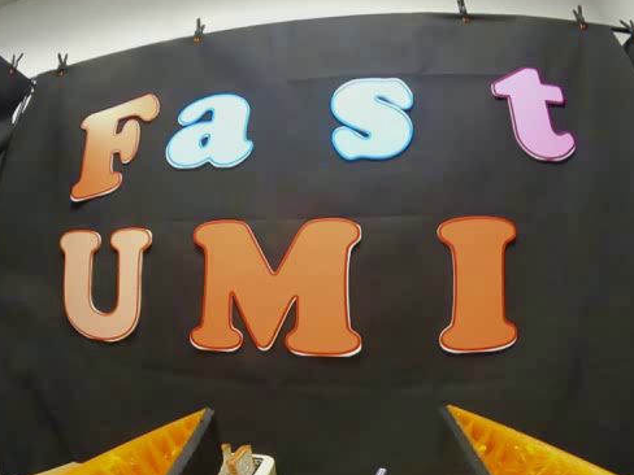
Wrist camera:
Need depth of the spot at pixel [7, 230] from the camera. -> 101.3 cm
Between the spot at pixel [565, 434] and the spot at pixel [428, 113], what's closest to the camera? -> the spot at pixel [565, 434]
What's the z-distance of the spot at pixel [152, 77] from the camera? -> 109.0 cm
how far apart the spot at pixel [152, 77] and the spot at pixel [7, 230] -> 67.1 cm
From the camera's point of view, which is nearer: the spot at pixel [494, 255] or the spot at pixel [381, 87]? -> the spot at pixel [494, 255]
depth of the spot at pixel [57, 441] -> 81.4 cm
